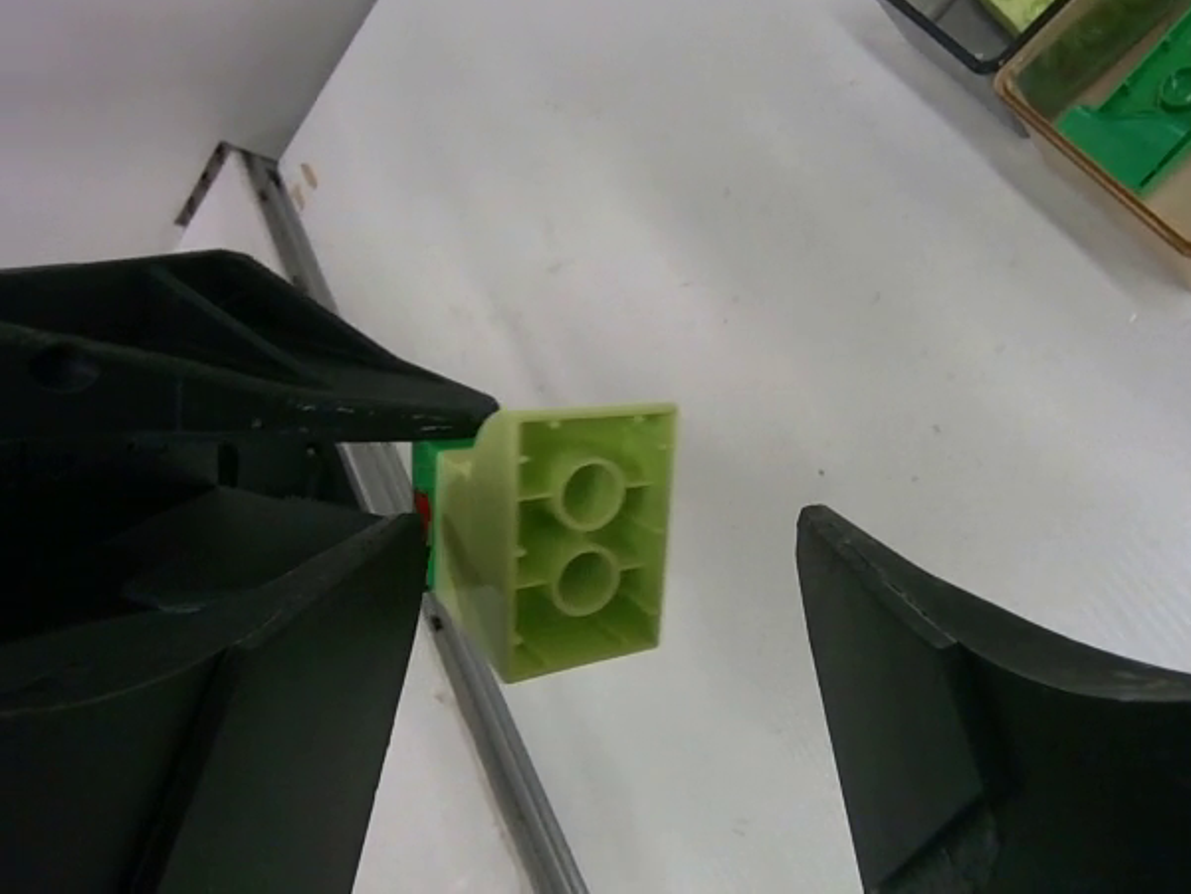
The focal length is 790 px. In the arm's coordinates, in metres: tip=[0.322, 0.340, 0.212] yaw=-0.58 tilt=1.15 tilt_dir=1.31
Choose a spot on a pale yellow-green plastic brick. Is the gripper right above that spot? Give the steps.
Pale yellow-green plastic brick: pixel (565, 540)
Spot straight below the gripper: (610, 525)
Offset right in the image: about -0.001 m
Offset up in the image: about -0.003 m
Image right, in the arm's axes = (cos(yaw), sin(yaw)) = (cos(-0.58), sin(-0.58)) = (0.836, -0.548)
Image up, in the arm's axes = (-sin(yaw), cos(yaw)) = (0.548, 0.836)
Move = offset right * image right + offset up * image up = -0.001 * (0.836, -0.548) + (-0.003) * (0.548, 0.836) = (-0.002, -0.002) m
Goal = tip + move = (0.322, 0.340) + (-0.002, -0.002) = (0.320, 0.338) m
Length of the move = sqrt((-0.002)^2 + (-0.002)^2) = 0.003 m
Lined up (within 0.02 m)? 0.003 < 0.02, so yes
